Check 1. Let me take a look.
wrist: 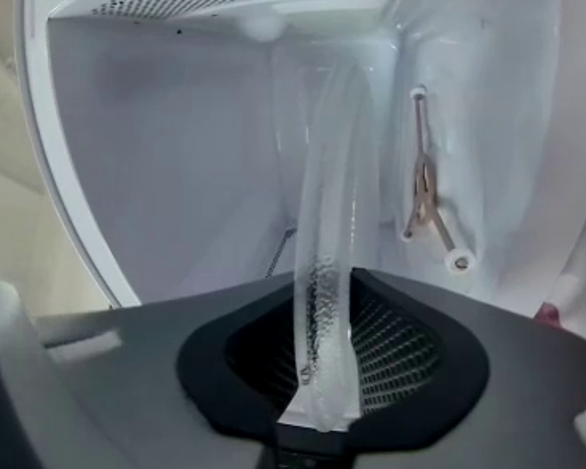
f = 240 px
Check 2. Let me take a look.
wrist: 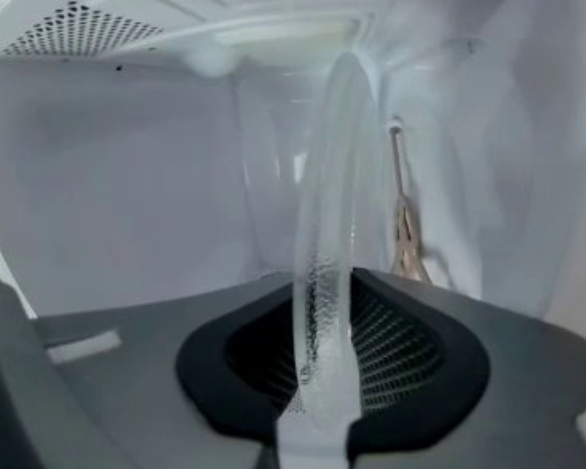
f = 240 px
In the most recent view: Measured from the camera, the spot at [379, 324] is 0.092m away.
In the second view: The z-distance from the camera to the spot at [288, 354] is 0.093m.
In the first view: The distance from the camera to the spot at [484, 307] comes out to 0.071m.
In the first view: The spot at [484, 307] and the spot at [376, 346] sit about 0.045m from each other.
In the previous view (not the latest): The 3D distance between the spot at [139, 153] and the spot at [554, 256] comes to 0.198m.
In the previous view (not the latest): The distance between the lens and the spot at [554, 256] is 0.060m.
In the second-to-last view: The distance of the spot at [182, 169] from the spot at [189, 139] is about 0.023m.
